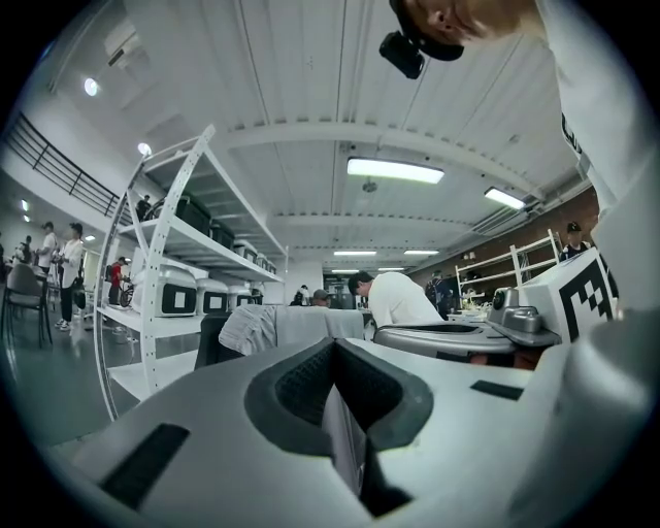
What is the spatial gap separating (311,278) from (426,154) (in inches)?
168.52

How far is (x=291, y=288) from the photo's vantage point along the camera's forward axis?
191.26 inches

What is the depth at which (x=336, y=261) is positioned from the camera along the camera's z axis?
470.5cm

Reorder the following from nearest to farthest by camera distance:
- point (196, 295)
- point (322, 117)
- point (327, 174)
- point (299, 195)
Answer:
point (196, 295), point (322, 117), point (327, 174), point (299, 195)

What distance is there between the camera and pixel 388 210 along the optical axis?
10.081ft

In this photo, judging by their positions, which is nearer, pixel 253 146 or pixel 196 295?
pixel 196 295

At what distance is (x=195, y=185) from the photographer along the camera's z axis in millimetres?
775

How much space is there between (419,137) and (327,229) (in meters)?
2.698

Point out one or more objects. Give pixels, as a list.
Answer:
- garment (250, 327)

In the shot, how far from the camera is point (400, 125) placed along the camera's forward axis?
4.253 feet

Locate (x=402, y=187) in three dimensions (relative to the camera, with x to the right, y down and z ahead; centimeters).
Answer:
(116.2, -124.4, 231.8)

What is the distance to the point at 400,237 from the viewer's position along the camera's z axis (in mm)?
4156

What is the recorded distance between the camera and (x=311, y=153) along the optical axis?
172.4 cm

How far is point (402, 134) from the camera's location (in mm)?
1335

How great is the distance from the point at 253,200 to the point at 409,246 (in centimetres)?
437.7

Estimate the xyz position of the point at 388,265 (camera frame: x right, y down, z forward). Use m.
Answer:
(1.755, 0.115, 4.755)

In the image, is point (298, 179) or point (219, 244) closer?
point (219, 244)

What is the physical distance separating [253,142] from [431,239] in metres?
4.811
